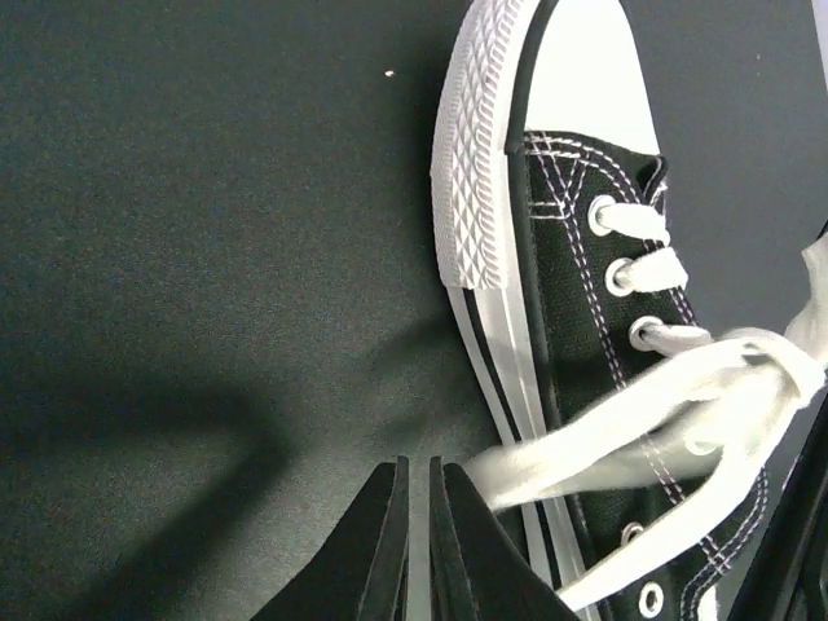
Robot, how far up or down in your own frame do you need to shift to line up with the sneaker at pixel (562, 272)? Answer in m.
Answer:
Up 0.028 m
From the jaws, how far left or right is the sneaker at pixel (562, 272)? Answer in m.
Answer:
Right 0.034 m
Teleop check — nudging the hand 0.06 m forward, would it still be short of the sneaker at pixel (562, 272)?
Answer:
No
